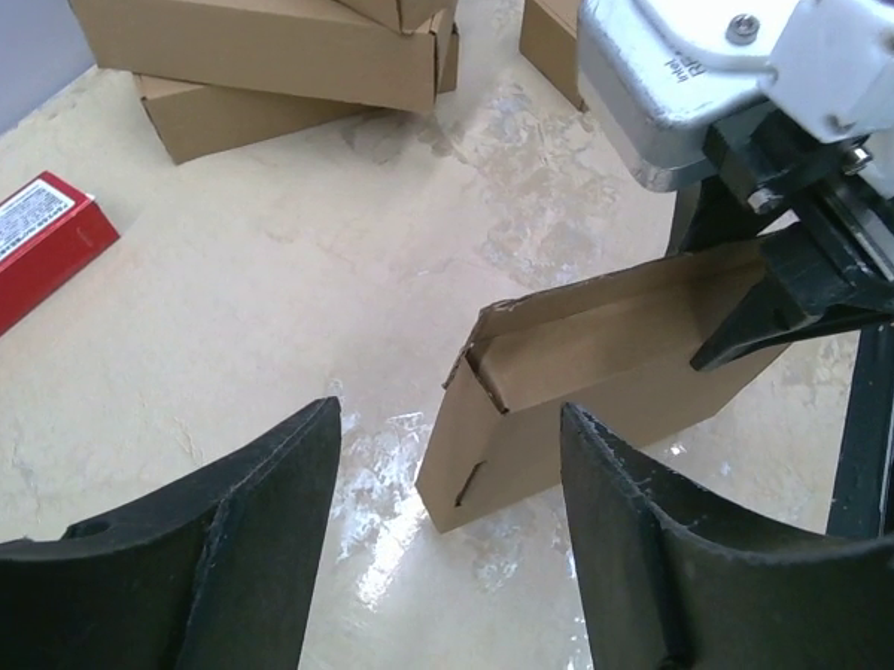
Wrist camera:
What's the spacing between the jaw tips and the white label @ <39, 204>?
~0.400 m.
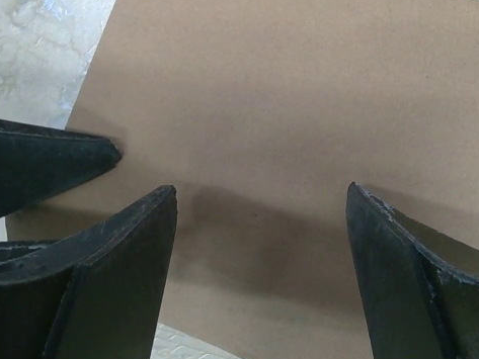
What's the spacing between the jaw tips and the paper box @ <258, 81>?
~0.045 m.
